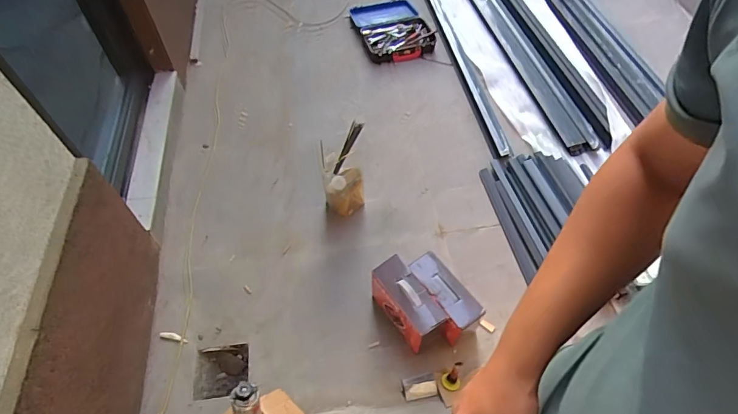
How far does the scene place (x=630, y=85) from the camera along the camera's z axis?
6.570ft

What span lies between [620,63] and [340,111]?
1409 millimetres

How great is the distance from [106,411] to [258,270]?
600 mm

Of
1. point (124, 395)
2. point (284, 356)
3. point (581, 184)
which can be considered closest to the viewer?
point (124, 395)

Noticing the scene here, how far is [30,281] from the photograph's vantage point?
91.2 cm

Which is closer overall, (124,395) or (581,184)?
(124,395)

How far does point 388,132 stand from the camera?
1.88 metres

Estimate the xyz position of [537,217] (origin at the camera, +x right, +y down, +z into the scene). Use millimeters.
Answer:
(685, 41, 1724)

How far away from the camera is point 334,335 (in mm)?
1404

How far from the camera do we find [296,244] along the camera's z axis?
156.2cm

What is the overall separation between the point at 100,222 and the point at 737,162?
1.32 meters

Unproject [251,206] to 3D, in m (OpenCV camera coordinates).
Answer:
(-0.447, -0.001, 1.616)

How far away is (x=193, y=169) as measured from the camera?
1.72 m

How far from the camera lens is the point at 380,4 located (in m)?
2.29

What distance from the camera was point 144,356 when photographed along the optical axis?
4.367 feet

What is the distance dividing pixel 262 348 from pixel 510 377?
3.731ft

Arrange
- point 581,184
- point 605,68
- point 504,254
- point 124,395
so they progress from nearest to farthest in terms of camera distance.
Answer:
point 124,395, point 504,254, point 581,184, point 605,68

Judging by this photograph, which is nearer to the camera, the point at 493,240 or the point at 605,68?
the point at 493,240

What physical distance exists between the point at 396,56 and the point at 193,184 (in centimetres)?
114.7

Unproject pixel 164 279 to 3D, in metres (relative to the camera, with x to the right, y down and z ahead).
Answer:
(-0.705, 0.250, 1.459)

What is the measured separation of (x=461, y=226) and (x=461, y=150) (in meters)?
0.39

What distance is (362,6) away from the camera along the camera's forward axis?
2.32m
